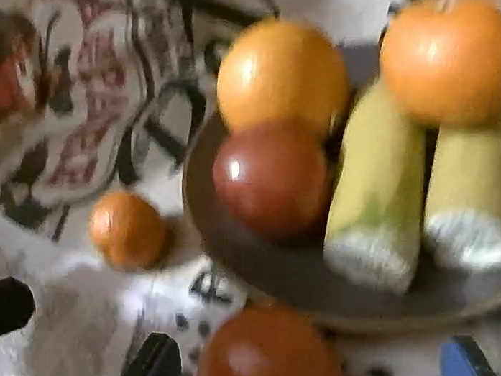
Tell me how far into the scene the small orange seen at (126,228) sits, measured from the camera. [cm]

19 centimetres

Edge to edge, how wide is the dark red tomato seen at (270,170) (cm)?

5 centimetres

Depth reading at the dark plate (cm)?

18 centimetres

